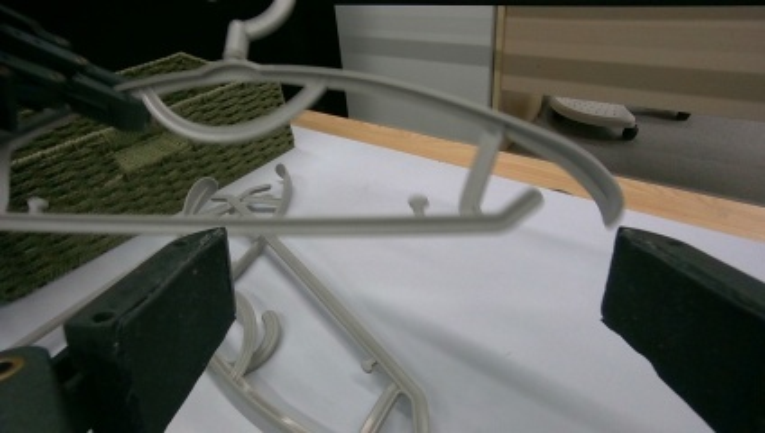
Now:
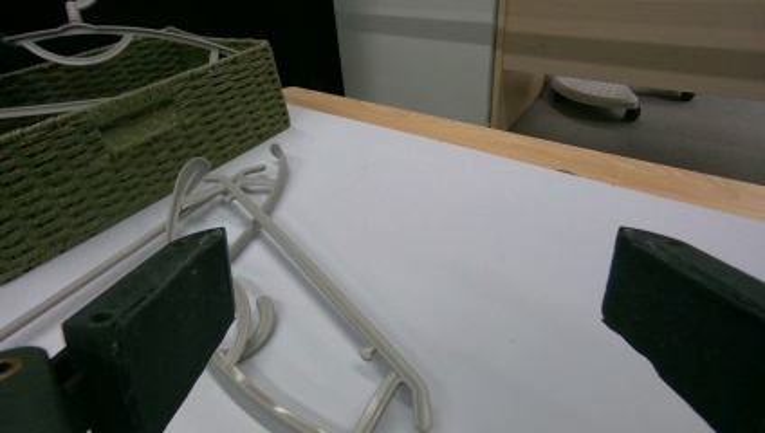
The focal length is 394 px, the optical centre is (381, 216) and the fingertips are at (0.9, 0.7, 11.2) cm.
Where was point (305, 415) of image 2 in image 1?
[310, 426]
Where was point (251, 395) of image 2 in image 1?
[258, 406]
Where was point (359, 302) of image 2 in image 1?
[361, 316]
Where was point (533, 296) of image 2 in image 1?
[530, 308]
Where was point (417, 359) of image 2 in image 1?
[416, 371]
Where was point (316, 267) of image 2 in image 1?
[319, 283]
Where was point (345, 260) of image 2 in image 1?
[347, 276]
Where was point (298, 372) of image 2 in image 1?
[302, 384]
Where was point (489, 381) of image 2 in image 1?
[486, 391]
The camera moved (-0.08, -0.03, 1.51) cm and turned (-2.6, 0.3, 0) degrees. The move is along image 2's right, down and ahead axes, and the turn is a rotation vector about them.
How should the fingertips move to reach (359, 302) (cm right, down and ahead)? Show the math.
Same point in image 1: (361, 316)
Lens distortion: small
With the camera's turn undone = (361, 316) rotated by (2.6, -0.3, 0) degrees = (359, 297)
Disparity in y = 297 - 302 = -5 px, too small to triangulate
Estimated depth ≈ 31.0 cm
Right of the camera = (x - centre x) · depth / focal length = (359 - 381) · 31.0 / 394 = -1.7 cm
Down from the camera = (y - centre y) · depth / focal length = (302 - 216) · 31.0 / 394 = 6.8 cm
From the fingertips = (right, down, depth) - fingertips = (-1.7, 6.8, 31.0) - (0.9, 0.7, 11.2) = (-2.6, 6.1, 19.8) cm
Between the fingers? no
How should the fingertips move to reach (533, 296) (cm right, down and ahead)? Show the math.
Same point in image 1: (530, 308)
Lens distortion: small
With the camera's turn undone = (530, 308) rotated by (2.6, -0.3, 0) degrees = (526, 289)
Disparity in x = 526 - 533 = -7 px, too small to triangulate
Estimated depth ≈ 29.6 cm
Right of the camera = (x - centre x) · depth / focal length = (533 - 381) · 29.6 / 394 = 11.4 cm
Down from the camera = (y - centre y) · depth / focal length = (296 - 216) · 29.6 / 394 = 6.0 cm
From the fingertips = (right, down, depth) - fingertips = (11.4, 6.0, 29.6) - (0.9, 0.7, 11.2) = (10.5, 5.3, 18.4) cm
Between the fingers? no
